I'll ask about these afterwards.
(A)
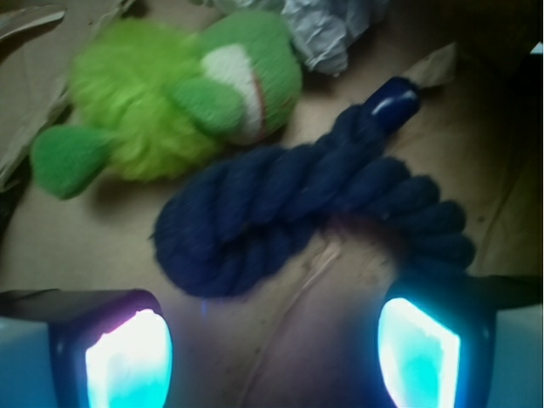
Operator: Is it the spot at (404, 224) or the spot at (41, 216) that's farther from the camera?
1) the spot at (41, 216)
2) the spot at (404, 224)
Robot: 1) the spot at (41, 216)
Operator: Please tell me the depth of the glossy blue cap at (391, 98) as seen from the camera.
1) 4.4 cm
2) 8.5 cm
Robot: 2) 8.5 cm
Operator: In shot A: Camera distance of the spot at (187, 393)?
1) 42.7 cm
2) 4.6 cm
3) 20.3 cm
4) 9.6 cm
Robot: 4) 9.6 cm
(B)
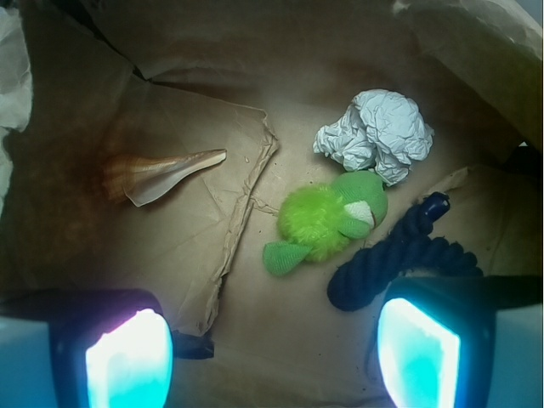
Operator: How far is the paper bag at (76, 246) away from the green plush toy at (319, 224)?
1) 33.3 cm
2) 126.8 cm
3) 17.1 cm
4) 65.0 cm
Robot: 3) 17.1 cm
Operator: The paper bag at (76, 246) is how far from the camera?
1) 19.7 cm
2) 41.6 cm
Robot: 1) 19.7 cm
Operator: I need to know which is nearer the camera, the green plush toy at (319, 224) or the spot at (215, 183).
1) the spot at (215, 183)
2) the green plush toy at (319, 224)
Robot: 2) the green plush toy at (319, 224)
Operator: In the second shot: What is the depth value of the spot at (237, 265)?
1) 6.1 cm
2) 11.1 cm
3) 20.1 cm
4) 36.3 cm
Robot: 3) 20.1 cm
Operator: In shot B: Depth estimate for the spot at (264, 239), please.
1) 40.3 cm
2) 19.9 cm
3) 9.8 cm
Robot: 2) 19.9 cm
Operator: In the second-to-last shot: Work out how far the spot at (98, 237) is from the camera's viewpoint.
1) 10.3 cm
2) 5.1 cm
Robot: 1) 10.3 cm
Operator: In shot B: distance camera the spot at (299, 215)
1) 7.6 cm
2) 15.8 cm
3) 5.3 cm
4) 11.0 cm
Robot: 2) 15.8 cm
